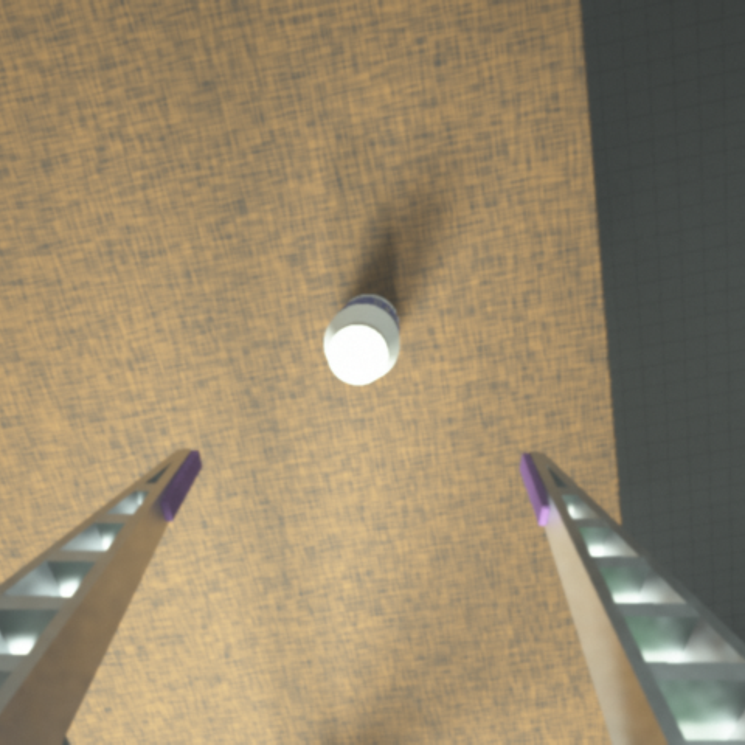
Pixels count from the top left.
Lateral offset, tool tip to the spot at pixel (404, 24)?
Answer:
right: 1.5 centimeters
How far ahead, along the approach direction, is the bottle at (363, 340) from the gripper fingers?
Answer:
around 10.1 centimeters
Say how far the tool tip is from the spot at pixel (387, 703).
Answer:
around 37.8 centimeters
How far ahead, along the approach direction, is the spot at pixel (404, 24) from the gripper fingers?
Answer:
around 24.0 centimeters
